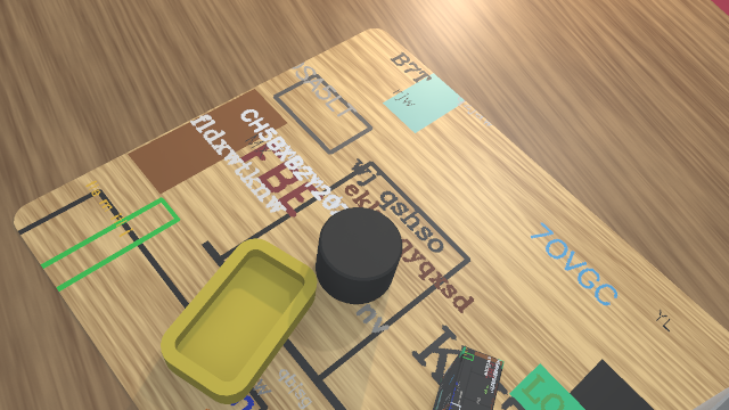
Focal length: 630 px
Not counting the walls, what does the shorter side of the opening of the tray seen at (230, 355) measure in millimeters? 42 millimeters.
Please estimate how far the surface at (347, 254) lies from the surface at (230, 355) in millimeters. 92 millimeters.
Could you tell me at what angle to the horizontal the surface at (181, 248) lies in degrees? 0 deg.
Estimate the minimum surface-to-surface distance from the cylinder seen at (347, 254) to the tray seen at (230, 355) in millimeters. 4 millimeters.
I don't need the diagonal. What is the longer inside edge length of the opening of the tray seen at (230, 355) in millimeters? 80 millimeters.
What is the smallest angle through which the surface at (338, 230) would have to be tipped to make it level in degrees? 0 deg.
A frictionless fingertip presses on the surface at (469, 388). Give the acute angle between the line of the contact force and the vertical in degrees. 0 deg.
